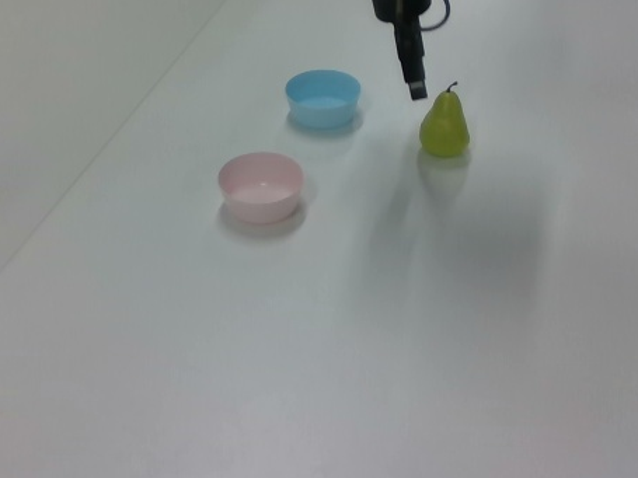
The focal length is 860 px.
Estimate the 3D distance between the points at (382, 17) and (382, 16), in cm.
0.2
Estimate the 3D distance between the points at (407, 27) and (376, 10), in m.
0.046
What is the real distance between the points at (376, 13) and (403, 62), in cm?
7.7
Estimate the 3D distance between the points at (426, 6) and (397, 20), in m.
0.042
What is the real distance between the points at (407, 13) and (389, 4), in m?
0.026
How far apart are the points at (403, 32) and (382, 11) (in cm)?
3.9
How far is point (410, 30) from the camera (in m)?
1.113
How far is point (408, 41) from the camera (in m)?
1.094
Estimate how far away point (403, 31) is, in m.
1.115
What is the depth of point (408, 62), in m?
1.105
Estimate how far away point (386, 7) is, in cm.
110.2
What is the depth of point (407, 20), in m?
1.105
